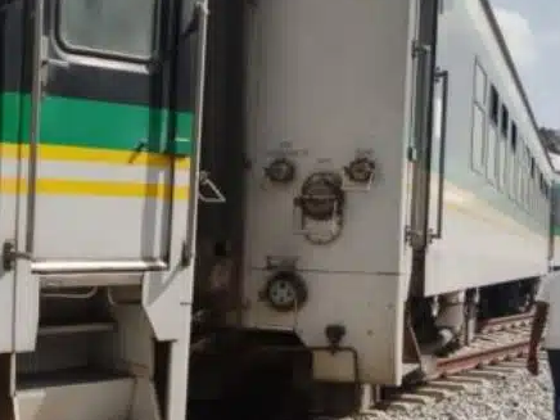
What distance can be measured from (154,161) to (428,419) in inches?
181

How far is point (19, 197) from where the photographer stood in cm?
509

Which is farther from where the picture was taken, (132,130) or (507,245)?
(507,245)

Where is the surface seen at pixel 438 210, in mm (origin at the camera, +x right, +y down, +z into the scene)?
(1105, 4, 9073)

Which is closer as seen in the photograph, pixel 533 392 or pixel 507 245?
pixel 533 392

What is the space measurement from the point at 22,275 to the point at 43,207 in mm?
297

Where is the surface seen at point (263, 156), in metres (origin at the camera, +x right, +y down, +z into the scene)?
(-0.10, -0.32, 7.59)

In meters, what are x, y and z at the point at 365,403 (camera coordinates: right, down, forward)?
(0.60, 1.37, 9.00)

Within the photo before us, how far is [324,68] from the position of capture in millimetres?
7484

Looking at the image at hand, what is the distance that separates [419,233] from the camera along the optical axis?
326 inches

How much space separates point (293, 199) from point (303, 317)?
696 mm

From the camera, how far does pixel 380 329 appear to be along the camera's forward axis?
23.8ft

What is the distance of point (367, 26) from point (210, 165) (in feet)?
3.98

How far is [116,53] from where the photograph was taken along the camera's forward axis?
5.62 metres

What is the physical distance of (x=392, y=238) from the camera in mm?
7273

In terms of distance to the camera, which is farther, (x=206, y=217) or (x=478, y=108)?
(x=478, y=108)

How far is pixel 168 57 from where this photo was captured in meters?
5.88

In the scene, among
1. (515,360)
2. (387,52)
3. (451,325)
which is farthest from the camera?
(515,360)

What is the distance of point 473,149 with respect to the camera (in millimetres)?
11336

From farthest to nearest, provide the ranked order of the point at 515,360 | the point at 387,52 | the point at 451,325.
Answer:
1. the point at 515,360
2. the point at 451,325
3. the point at 387,52

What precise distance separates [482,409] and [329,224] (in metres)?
3.81

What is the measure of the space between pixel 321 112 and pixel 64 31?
96.0 inches

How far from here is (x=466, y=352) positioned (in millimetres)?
13620
